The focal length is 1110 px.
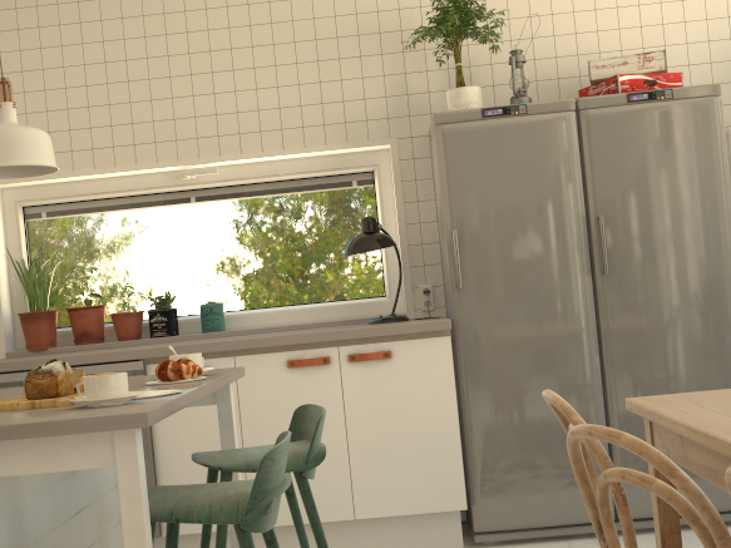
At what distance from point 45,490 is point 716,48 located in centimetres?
362

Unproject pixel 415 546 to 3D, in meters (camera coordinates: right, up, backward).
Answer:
(0.20, -1.10, -4.46)

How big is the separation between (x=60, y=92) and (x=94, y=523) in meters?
2.59

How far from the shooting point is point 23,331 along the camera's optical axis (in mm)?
5027

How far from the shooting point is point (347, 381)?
4.43m

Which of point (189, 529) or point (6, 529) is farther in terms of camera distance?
point (189, 529)

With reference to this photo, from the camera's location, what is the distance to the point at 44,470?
7.06 feet

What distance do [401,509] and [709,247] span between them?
1602 millimetres

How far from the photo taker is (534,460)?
4.44 m

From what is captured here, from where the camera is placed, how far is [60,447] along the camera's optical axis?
2.15m

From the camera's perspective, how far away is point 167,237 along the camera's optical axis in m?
5.19

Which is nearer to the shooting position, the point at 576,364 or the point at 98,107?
the point at 576,364

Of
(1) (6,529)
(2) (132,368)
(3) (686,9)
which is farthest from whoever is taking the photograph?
(3) (686,9)

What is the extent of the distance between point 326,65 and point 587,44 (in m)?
1.16

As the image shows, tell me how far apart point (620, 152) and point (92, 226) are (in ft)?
7.96

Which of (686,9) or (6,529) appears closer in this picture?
(6,529)

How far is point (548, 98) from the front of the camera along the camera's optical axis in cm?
500

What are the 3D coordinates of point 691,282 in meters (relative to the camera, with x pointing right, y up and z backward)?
(1.29, -0.04, -4.44)

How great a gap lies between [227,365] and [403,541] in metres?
1.00

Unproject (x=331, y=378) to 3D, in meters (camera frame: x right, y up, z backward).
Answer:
(-0.14, -0.42, -4.43)

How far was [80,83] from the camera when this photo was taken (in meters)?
5.04

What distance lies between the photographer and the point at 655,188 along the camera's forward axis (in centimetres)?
445

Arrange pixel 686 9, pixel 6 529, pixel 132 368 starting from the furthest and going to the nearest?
1. pixel 686 9
2. pixel 132 368
3. pixel 6 529
